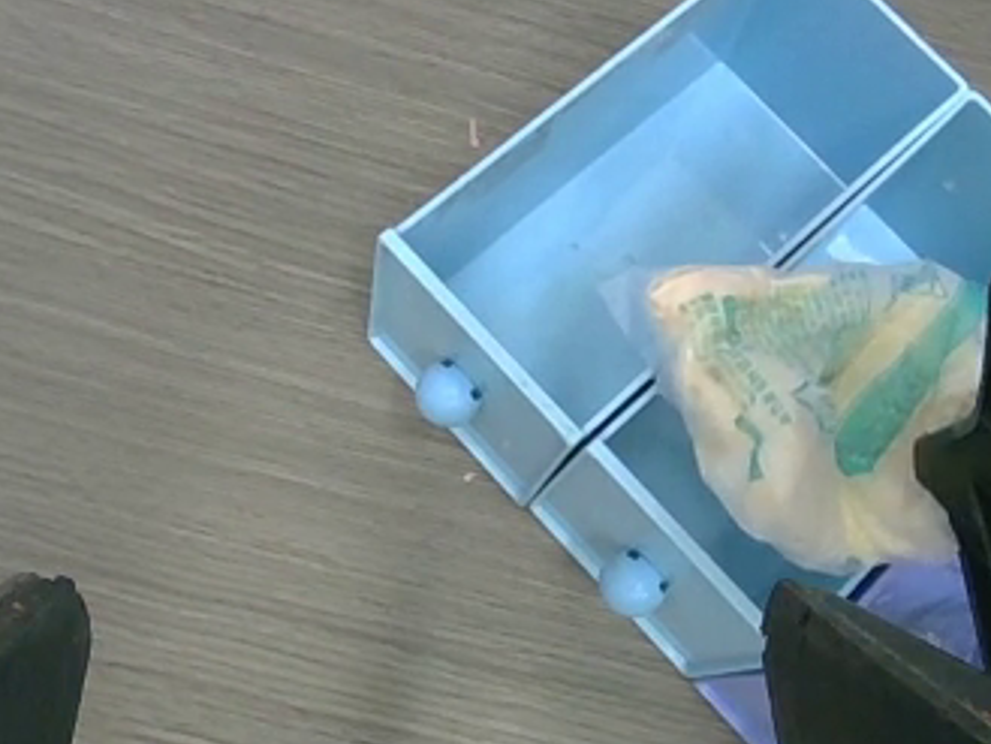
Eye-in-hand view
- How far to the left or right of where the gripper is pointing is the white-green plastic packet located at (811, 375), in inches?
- It comes to 3.7 inches to the right.
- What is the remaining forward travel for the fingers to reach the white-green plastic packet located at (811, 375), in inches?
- Estimated 4.8 inches.
